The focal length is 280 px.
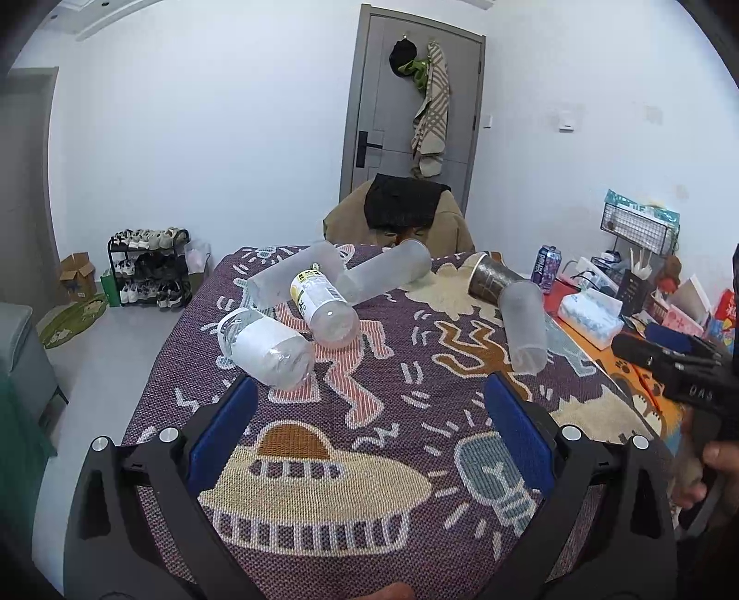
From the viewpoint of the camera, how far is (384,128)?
1.576 meters

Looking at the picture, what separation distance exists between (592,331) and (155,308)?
2.286 m

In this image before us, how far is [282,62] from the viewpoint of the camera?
1.249 metres

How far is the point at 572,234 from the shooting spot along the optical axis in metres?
0.998

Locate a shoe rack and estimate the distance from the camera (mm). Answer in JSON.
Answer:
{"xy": [148, 268], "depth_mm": 1486}

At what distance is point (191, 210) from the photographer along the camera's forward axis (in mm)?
1584

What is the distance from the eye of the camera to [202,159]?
1.444 m

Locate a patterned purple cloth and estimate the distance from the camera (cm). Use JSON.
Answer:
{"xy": [370, 416], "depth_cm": 28.3}

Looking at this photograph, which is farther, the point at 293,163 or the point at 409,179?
the point at 293,163

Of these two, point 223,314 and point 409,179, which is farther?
point 409,179

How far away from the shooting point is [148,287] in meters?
1.548

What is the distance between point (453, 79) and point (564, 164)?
1.031 m

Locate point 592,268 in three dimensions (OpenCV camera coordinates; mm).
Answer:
(711, -86, 696)

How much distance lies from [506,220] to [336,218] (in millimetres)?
1001

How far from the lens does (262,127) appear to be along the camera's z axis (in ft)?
4.738

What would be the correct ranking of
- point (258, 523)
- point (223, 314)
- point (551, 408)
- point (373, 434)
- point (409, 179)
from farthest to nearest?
point (409, 179)
point (223, 314)
point (551, 408)
point (373, 434)
point (258, 523)

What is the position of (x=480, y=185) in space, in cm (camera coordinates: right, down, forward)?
(75.2, -75.0, 171.8)

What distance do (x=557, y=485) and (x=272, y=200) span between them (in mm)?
1892

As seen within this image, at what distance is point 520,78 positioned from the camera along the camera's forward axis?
43.36 inches
